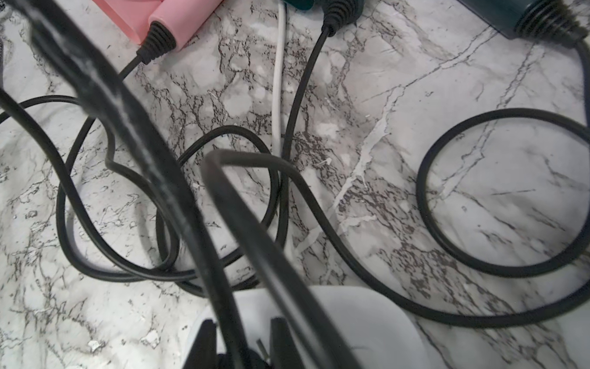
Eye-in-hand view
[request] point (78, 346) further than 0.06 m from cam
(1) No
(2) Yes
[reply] (2) Yes
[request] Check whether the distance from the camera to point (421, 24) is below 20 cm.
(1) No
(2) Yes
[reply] (1) No
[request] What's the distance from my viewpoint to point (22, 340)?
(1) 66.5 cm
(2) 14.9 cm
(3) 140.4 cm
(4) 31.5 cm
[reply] (2) 14.9 cm
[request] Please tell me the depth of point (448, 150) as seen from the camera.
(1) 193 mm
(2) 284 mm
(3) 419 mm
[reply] (1) 193 mm
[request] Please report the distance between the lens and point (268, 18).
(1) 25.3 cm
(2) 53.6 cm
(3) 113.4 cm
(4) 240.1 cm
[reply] (1) 25.3 cm
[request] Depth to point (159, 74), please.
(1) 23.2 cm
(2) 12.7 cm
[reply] (1) 23.2 cm
